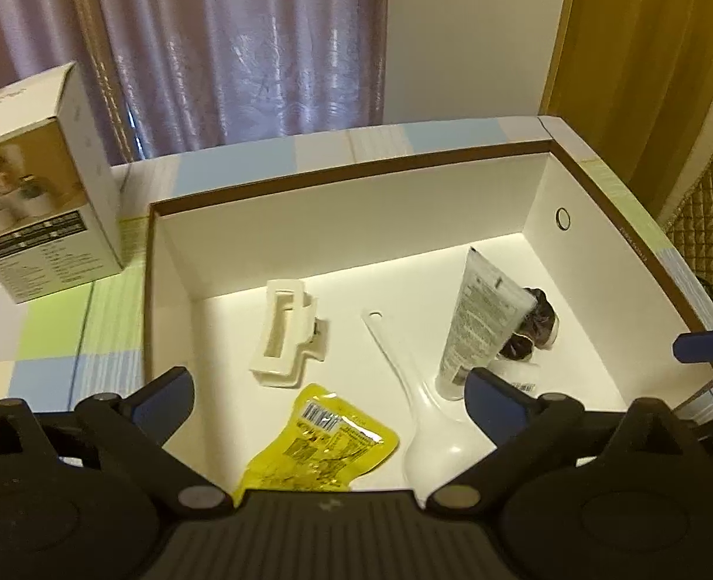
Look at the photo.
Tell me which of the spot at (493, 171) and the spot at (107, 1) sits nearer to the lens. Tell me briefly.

Going with the spot at (493, 171).

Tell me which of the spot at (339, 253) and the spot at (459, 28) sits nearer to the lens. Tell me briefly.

Going with the spot at (339, 253).

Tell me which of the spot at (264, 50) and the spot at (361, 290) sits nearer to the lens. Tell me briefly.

Going with the spot at (361, 290).

